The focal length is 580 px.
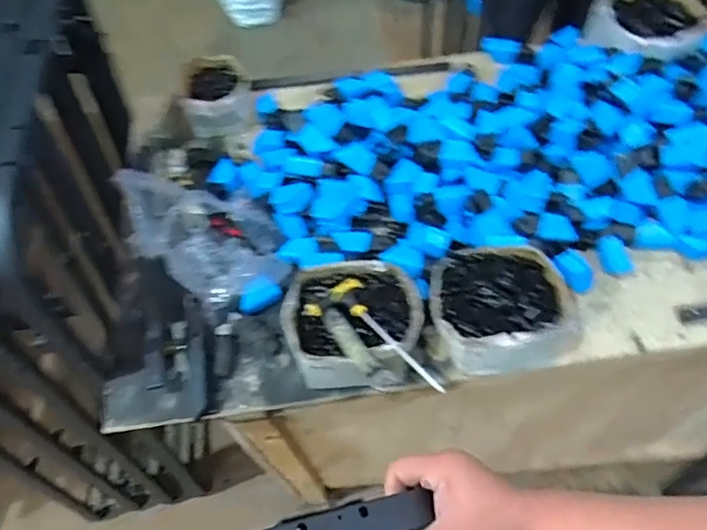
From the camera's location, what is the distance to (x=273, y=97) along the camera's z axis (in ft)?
3.39

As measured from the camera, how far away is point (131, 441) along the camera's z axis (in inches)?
51.23

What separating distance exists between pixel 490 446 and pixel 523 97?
791mm

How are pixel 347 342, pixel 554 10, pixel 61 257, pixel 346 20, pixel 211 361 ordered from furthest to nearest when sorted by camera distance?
pixel 346 20
pixel 554 10
pixel 61 257
pixel 211 361
pixel 347 342

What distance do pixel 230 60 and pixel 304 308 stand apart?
0.54 metres

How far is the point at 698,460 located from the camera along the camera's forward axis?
1235 mm

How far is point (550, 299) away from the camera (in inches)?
28.36

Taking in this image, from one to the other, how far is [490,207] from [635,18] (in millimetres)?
573

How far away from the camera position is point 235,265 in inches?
31.12

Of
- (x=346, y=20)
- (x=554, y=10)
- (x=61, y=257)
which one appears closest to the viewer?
(x=61, y=257)

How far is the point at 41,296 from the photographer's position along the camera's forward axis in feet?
2.04

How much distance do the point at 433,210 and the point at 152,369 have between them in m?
0.44

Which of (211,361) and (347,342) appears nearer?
(347,342)

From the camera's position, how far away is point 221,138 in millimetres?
1010

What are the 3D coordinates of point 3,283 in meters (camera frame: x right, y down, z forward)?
(-0.344, 0.018, 0.565)

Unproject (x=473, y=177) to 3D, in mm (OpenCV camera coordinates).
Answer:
(175, -127, 840)

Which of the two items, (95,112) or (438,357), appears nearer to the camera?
(438,357)

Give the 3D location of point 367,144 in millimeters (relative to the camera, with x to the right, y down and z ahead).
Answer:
(21, -182, 873)

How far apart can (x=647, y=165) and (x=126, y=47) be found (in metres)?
1.98

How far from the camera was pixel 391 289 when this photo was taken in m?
0.75

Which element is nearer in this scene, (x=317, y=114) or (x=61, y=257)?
(x=317, y=114)

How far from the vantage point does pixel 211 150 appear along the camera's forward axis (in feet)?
3.19

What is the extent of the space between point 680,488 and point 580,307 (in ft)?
2.57
